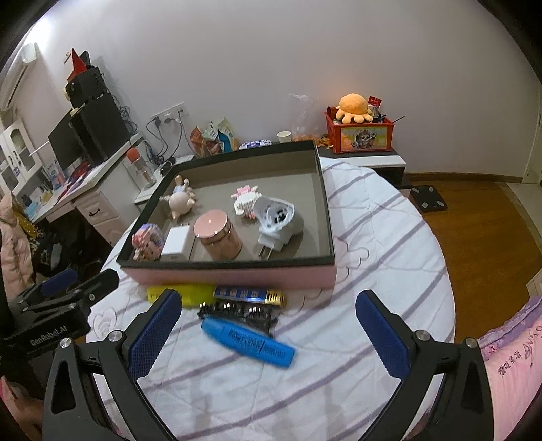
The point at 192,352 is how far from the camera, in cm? 19.6
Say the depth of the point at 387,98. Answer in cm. 86.6
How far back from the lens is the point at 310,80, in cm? 86.7
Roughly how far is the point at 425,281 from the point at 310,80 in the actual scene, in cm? 109.3
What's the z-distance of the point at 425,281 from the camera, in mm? 186
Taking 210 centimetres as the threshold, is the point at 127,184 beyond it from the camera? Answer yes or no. No.
